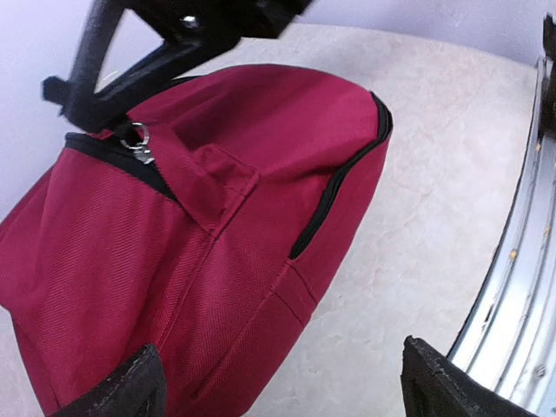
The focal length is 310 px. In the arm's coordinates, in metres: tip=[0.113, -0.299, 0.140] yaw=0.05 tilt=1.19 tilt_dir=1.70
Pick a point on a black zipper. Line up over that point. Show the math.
Black zipper: at (385, 116)
Spot straight below the gripper: (319, 398)
Error right in the picture ~ 0.082 m
Error up in the picture ~ 0.181 m
Picture right, in the arm's axes = (cos(yaw), sin(yaw)) = (cos(0.05), sin(0.05)) = (0.999, 0.050)
Picture up, in the arm's axes = (-sin(yaw), cos(yaw)) = (-0.050, 0.999)
Move = error right * picture right + error up * picture up = 0.082 * (0.999, 0.050) + 0.181 * (-0.050, 0.999) = (0.073, 0.185) m
New position = tip + move = (0.113, -0.299) + (0.073, 0.185) = (0.186, -0.114) m
Distance to move = sqrt(0.073**2 + 0.185**2) = 0.199 m
Lined up already (within 0.02 m)? 0.199 >= 0.02, so no
